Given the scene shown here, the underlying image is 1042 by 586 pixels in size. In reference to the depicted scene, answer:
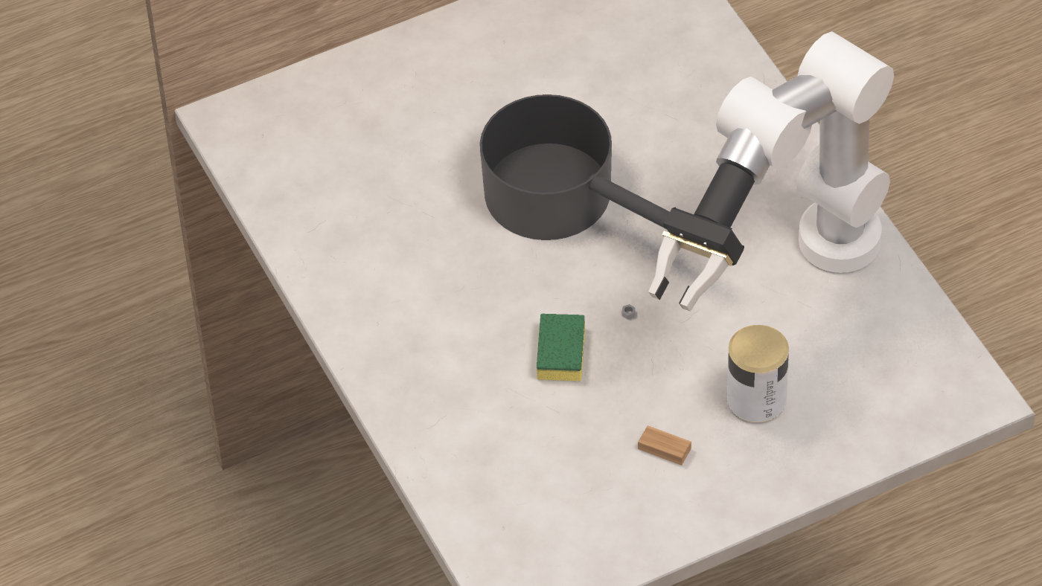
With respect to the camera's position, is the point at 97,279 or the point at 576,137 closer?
the point at 576,137

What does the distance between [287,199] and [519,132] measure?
0.316 meters

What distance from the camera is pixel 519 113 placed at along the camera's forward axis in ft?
15.866

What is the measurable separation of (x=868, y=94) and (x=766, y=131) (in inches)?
5.15

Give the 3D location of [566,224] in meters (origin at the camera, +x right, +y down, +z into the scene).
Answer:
(0.058, -0.088, 4.774)

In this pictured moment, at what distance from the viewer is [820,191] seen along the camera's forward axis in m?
4.661

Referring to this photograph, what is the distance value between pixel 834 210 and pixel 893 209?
48.10 inches

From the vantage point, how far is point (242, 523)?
5524 mm

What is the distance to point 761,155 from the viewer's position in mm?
4489

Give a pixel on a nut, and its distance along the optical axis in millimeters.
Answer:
(628, 308), 4715 millimeters

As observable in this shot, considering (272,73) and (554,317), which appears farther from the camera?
(272,73)

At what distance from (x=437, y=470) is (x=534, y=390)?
0.170 meters

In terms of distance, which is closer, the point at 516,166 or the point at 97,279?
the point at 516,166

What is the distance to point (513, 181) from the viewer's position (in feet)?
15.920

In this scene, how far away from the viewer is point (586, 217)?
478.3 cm

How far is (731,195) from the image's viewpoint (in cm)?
447.9

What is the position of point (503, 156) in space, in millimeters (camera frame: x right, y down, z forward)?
(-23, -179, 4875)

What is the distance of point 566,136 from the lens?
15.992ft

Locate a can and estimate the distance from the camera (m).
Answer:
(758, 373), 4.519 m
